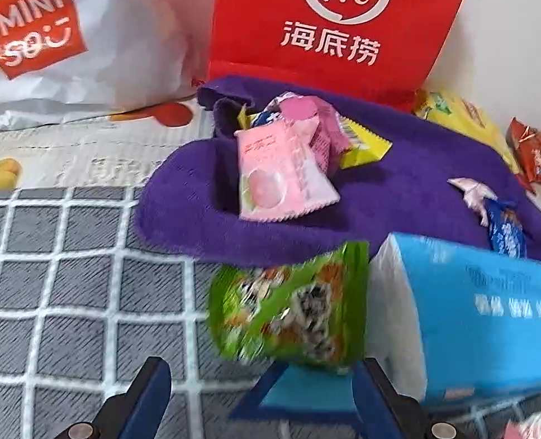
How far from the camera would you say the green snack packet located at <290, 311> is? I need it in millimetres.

138 millimetres.

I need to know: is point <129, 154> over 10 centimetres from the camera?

Yes.

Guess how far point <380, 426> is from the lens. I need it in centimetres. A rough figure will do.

8 centimetres.

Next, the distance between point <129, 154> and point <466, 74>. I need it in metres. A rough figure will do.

0.47 metres.

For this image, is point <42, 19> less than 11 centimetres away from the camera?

No.

